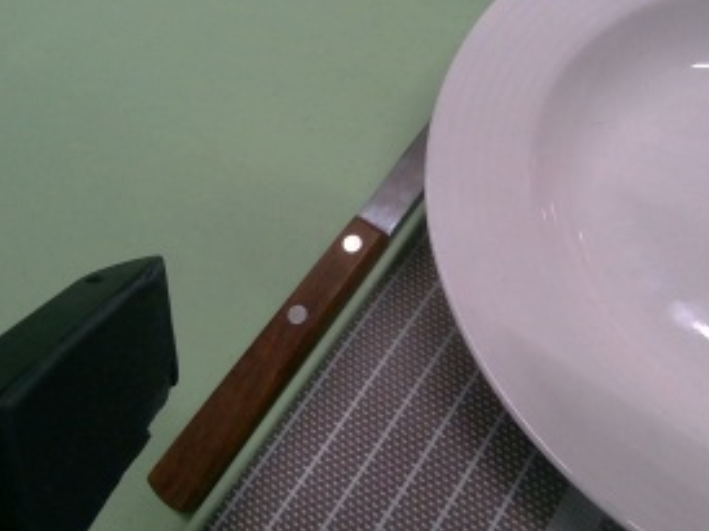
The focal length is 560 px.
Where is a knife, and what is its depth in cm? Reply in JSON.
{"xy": [197, 457], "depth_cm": 15.2}
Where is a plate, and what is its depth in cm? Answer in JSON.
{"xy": [689, 117], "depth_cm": 18.8}
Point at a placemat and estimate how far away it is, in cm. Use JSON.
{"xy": [397, 467], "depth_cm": 16.0}
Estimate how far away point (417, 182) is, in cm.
18.6
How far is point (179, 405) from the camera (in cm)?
17.3
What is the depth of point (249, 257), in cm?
19.1
